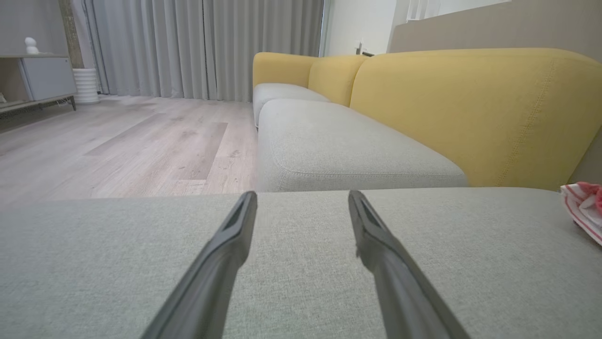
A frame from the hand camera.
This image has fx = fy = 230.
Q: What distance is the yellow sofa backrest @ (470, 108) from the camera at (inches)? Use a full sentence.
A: The yellow sofa backrest @ (470, 108) sits 27.0 inches from the camera.
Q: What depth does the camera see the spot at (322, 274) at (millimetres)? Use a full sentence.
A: The distance from the camera to the spot at (322, 274) is 200 millimetres.
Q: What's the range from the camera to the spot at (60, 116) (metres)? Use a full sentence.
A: The spot at (60, 116) sits 1.886 metres from the camera.
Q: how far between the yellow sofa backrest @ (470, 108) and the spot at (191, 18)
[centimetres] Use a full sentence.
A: The estimated distance from the spot at (191, 18) to the yellow sofa backrest @ (470, 108) is 337.1 centimetres.
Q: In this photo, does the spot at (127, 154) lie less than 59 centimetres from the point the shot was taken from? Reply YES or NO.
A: NO
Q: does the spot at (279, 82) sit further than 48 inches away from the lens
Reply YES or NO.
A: YES
